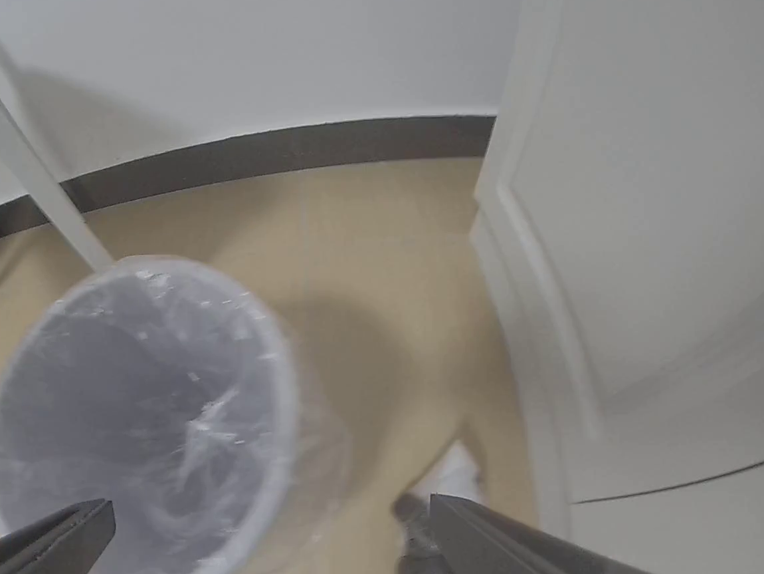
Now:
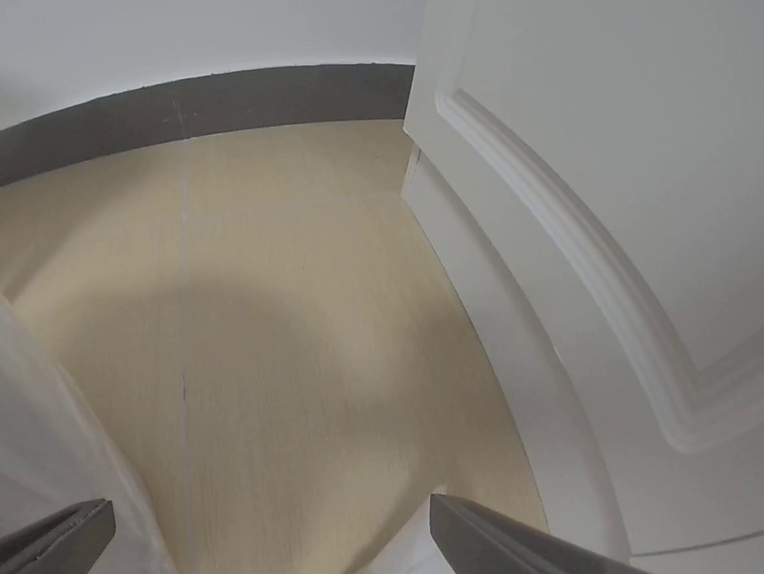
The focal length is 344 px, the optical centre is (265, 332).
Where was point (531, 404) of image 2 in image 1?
[532, 402]
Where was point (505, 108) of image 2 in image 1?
[535, 212]
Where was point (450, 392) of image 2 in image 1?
[482, 388]
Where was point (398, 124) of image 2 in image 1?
[475, 163]
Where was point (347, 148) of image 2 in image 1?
[430, 188]
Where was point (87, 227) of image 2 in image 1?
[230, 245]
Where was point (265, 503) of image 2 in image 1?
[359, 443]
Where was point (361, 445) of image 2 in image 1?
[420, 414]
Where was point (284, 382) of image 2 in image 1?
[375, 371]
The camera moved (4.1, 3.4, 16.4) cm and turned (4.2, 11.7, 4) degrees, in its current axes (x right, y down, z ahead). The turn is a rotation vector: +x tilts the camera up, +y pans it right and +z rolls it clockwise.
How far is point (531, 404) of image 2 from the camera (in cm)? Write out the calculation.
Match in image 1: (532, 402)
Lens distortion: too large to triangulate
Depth ≈ 21.3 cm
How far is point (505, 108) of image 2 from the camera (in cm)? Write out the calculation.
Match in image 1: (535, 212)
Lens distortion: too large to triangulate
Depth ≈ 17.3 cm
